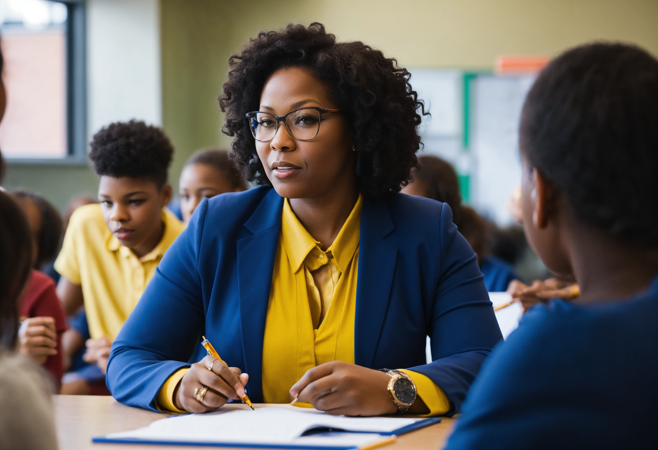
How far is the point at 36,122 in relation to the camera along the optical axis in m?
5.81

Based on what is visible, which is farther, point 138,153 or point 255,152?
point 138,153

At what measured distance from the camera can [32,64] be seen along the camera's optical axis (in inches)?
228

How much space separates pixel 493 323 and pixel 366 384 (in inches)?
16.3

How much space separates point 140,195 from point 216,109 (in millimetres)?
4042

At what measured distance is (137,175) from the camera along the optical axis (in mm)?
2563

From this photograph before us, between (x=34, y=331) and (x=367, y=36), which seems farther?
(x=367, y=36)

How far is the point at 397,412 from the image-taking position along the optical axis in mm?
1376

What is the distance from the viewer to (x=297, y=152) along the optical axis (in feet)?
5.42

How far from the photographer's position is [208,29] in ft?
20.5

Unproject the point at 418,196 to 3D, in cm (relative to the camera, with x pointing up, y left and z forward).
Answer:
(8, -26, 198)

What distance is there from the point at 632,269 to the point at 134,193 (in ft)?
6.68

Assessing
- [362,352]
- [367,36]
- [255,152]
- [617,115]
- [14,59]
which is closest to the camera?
[617,115]

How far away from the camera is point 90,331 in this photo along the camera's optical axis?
284cm

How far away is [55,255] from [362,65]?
2136 millimetres

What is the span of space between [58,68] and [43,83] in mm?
183

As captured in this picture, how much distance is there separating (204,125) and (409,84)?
4666 millimetres

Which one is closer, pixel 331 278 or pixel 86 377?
pixel 331 278

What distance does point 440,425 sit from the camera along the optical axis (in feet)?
4.32

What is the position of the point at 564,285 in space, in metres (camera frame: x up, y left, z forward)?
(-0.25, -0.95, 2.74)

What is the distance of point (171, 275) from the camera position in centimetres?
166

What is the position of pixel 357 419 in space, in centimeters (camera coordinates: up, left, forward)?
(-37, -5, 129)

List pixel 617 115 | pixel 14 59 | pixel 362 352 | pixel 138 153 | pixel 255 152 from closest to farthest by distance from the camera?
pixel 617 115 < pixel 362 352 < pixel 255 152 < pixel 138 153 < pixel 14 59
